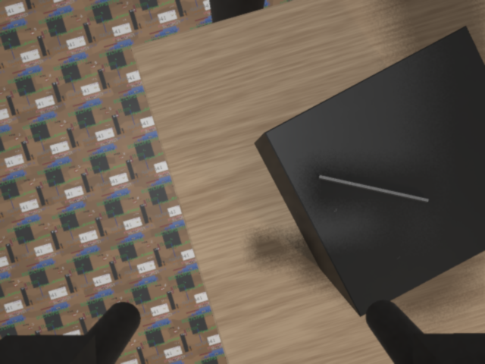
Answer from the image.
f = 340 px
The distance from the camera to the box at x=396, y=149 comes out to 20cm.
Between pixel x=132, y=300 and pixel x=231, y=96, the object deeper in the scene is pixel x=132, y=300.
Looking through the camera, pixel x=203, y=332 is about 121cm away.
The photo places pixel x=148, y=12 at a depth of 115cm.
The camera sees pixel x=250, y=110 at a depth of 29cm.
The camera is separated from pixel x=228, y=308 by 30cm.
